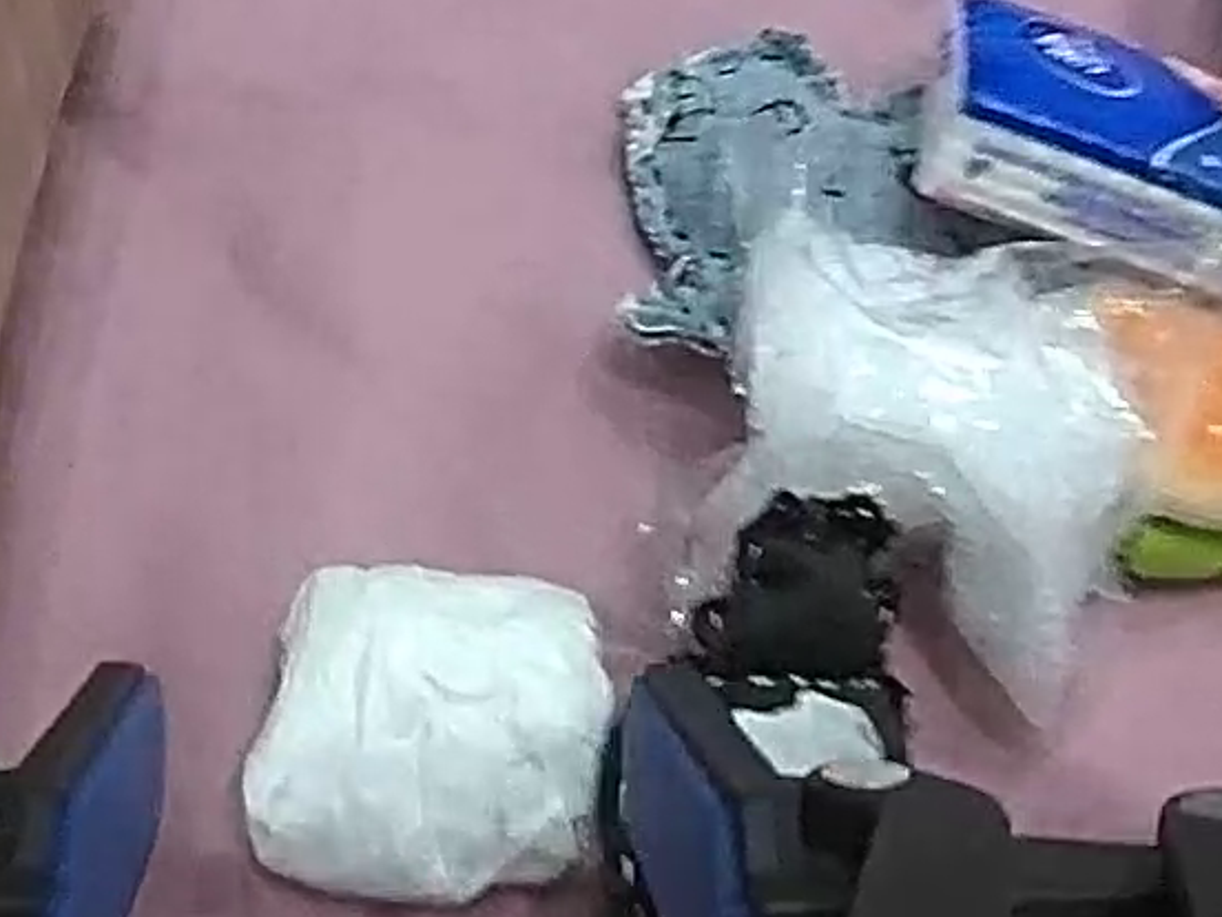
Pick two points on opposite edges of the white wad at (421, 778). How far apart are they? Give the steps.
Physical size ≈ 4.4 cm
Edge pixels: (406, 905), (447, 571)
Size in the image = sqrt((447 - 406)^2 + (905 - 571)^2) = 337 px
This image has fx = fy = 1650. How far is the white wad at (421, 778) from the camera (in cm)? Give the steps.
Depth = focal length * physical size / size in the image = 1650 * 4.4 / 337 = 21.5 cm
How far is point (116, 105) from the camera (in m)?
0.274
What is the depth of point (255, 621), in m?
0.232
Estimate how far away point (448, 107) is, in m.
0.275
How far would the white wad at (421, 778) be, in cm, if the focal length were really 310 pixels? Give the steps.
Depth = focal length * physical size / size in the image = 310 * 4.4 / 337 = 4.0 cm
